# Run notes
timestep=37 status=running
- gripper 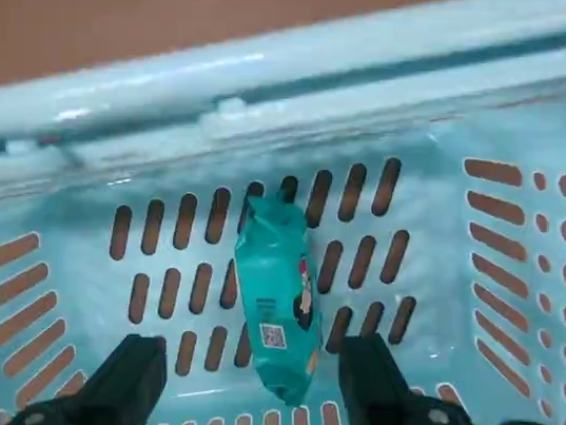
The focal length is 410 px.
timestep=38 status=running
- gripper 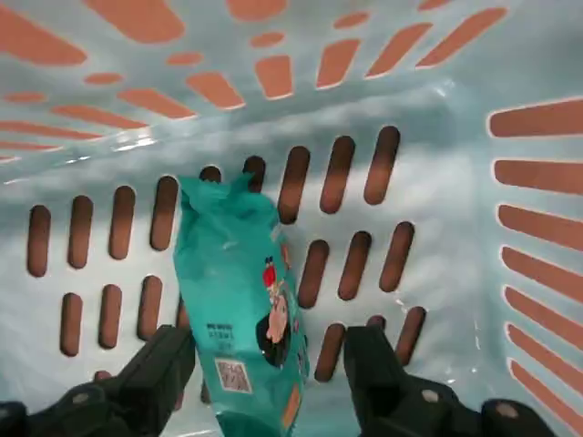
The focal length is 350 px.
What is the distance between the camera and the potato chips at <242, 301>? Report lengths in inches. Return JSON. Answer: {"estimate_in": 5.2}
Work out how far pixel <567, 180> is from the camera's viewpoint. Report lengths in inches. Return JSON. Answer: {"estimate_in": 4.5}
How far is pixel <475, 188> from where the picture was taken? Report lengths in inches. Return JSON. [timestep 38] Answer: {"estimate_in": 6.5}
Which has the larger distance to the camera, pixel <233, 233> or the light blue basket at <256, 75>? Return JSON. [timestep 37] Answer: {"estimate": "pixel <233, 233>"}
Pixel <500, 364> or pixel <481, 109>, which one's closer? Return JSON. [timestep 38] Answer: {"estimate": "pixel <481, 109>"}
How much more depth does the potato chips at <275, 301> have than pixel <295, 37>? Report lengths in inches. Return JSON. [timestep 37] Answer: {"estimate_in": 6.0}
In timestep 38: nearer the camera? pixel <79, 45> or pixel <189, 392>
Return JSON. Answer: {"estimate": "pixel <79, 45>"}
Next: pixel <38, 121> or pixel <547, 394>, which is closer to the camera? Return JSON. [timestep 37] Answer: {"estimate": "pixel <38, 121>"}
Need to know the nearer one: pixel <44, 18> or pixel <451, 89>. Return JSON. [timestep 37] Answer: {"estimate": "pixel <451, 89>"}
